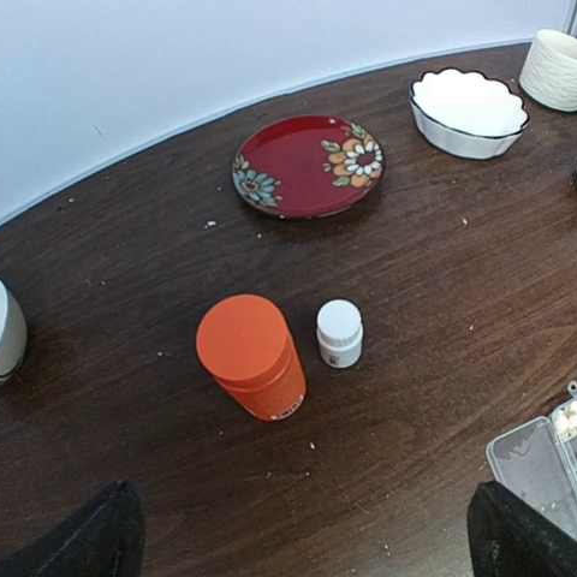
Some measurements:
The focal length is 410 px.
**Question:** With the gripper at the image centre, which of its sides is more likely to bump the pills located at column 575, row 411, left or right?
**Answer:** Right.

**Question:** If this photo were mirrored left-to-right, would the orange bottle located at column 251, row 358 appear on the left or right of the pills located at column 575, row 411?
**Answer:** Right.

